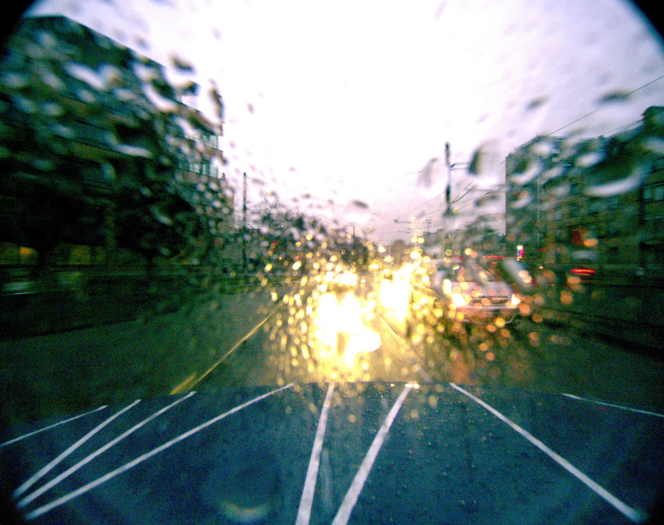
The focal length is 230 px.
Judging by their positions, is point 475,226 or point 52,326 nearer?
point 52,326

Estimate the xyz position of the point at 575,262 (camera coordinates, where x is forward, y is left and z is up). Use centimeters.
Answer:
(3511, -3650, 32)

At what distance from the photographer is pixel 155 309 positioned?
8287 millimetres

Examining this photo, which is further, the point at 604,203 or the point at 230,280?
the point at 604,203

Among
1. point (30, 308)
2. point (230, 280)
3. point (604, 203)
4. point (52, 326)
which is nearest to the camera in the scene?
point (52, 326)

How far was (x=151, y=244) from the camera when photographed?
53.2 feet

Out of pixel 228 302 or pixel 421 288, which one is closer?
pixel 421 288

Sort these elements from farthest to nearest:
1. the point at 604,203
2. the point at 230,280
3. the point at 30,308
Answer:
the point at 604,203 → the point at 230,280 → the point at 30,308

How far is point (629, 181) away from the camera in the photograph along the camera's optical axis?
1131 inches

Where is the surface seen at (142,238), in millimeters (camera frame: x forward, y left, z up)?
(15832, 12982, 1807)

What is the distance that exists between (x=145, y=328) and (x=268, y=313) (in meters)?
3.27

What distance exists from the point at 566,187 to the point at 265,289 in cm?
4794

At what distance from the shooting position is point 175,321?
264 inches

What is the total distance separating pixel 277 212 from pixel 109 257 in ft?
51.5

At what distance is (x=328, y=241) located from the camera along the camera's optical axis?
170 ft

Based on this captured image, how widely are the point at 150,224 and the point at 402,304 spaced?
673 inches

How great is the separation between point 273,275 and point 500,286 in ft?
80.5

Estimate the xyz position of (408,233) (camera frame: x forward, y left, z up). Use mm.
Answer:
(30216, -9700, 4149)

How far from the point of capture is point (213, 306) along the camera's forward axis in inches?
351

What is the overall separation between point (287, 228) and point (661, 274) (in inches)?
1633

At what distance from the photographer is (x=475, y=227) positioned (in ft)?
32.7

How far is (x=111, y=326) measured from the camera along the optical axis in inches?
232

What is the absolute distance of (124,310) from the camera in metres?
8.16
